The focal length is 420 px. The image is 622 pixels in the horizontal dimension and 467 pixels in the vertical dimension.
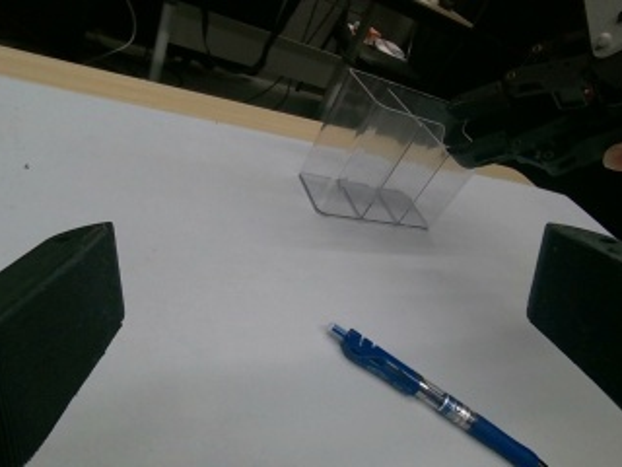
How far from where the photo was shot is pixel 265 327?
240 mm

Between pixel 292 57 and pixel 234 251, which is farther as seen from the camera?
pixel 292 57

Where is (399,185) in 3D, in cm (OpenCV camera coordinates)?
(7.3, -3.9, 35.3)

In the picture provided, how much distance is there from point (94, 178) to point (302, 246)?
148 mm

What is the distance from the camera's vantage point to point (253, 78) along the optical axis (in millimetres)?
2214

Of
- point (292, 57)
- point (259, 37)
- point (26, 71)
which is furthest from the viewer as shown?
point (292, 57)

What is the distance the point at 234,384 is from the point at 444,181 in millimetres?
248

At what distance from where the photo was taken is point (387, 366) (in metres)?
0.246

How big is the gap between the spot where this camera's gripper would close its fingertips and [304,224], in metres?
0.220

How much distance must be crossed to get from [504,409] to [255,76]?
7.120 ft

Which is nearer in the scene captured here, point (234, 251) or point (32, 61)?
point (234, 251)

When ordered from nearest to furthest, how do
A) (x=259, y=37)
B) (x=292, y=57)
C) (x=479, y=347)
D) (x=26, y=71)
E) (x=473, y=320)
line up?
(x=479, y=347)
(x=473, y=320)
(x=26, y=71)
(x=259, y=37)
(x=292, y=57)

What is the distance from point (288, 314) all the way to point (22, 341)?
0.200m

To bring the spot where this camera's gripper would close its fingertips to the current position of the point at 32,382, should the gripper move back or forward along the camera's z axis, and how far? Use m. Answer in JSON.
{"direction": "back", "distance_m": 0.050}

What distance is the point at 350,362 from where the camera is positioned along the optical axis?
0.247 meters

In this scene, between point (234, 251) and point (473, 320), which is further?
point (473, 320)

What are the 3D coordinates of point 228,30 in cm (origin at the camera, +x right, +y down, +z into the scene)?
(-30.1, -73.9, 152.0)

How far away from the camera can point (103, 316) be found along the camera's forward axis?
3.23 inches

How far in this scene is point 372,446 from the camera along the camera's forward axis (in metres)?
0.212

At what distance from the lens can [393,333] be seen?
0.921 ft

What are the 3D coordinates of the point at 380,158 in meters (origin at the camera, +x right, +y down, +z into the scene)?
(0.053, -0.058, 0.328)

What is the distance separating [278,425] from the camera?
0.657 feet

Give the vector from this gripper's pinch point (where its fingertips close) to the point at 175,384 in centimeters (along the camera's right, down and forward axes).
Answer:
(-6.9, 6.8, 8.1)

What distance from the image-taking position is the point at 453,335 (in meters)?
0.305

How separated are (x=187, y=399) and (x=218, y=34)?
1582 millimetres

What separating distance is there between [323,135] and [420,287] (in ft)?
0.482

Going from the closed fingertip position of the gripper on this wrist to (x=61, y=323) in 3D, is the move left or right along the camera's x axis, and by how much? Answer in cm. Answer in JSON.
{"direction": "left", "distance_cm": 4.8}
